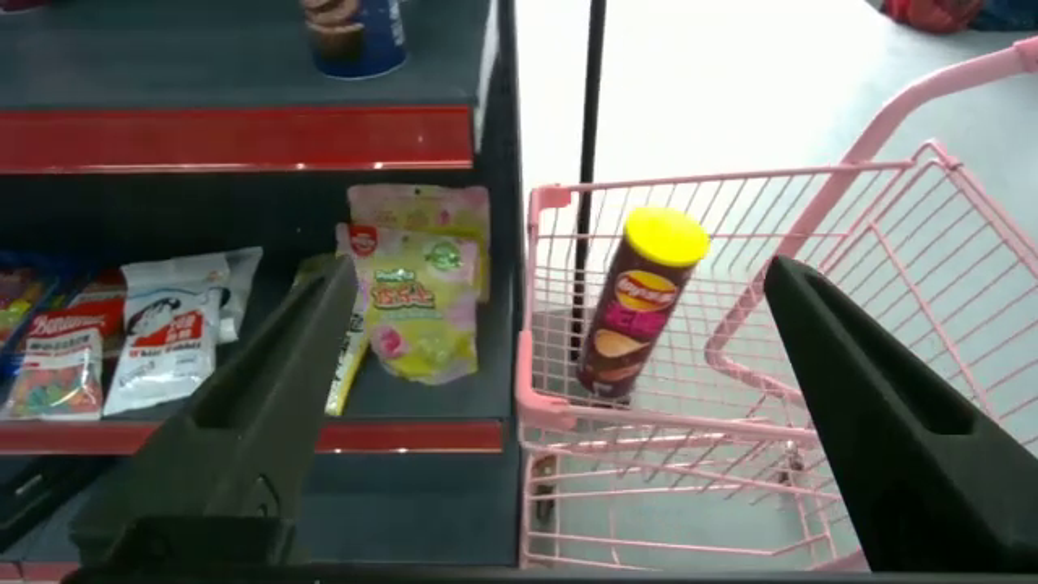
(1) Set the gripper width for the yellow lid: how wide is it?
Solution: 0.067 meters
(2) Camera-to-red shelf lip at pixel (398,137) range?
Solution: 0.359 meters
